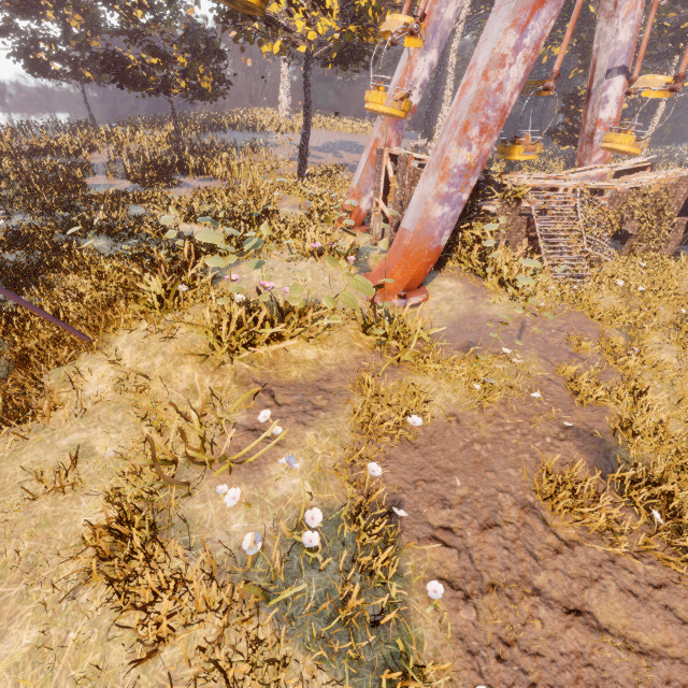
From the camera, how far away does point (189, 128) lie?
36.6 m

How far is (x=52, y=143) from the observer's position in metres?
29.3

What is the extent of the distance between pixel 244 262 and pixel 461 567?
39.4ft

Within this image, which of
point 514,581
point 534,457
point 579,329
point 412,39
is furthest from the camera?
point 412,39

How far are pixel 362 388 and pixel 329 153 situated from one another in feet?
109

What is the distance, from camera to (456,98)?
10078mm

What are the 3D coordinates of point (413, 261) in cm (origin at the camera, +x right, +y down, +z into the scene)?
(222, -264, 1102)

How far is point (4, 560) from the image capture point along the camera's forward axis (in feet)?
14.6

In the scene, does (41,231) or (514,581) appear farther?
(41,231)

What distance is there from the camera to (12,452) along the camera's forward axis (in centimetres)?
584

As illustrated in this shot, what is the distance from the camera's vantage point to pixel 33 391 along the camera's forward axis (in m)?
7.25

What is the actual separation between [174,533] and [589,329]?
1189 centimetres

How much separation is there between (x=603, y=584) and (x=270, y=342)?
695 cm

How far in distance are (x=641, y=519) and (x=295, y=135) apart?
46.0m

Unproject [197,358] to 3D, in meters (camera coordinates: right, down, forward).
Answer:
(-3.22, 0.32, 7.54)

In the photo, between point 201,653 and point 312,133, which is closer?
point 201,653

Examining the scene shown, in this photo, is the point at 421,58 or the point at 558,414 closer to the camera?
the point at 558,414

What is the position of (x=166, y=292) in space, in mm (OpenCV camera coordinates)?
(-4659, -1337, 9008)

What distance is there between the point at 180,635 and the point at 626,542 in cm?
587

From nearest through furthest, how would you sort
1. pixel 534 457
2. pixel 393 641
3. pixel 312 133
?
1. pixel 393 641
2. pixel 534 457
3. pixel 312 133

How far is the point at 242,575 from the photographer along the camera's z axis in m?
4.05

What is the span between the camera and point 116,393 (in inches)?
283

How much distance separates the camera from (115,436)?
6.27m
